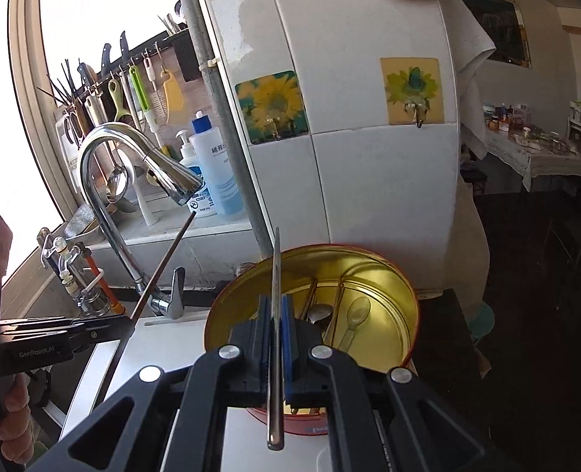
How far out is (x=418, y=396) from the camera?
57 mm

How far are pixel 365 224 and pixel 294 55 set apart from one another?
25.2cm

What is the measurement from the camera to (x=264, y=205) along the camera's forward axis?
1.227 ft

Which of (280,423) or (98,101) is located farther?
(98,101)

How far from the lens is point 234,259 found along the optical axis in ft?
1.717

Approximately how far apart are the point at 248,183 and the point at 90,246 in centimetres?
58.8

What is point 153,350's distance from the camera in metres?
0.381

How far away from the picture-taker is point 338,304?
0.390 m

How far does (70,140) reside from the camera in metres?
0.484

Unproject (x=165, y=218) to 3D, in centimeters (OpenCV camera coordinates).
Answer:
(-31.4, -4.6, 59.2)

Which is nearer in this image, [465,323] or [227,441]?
[227,441]

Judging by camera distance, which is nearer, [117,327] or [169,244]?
[117,327]

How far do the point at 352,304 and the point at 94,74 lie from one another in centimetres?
79.3

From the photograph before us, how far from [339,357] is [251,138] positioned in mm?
297

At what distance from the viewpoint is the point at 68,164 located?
0.562 m

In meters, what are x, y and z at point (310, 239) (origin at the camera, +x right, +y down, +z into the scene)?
(0.031, 0.006, 0.398)

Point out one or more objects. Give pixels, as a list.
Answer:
- rack [140, 52]

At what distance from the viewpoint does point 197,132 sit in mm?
407
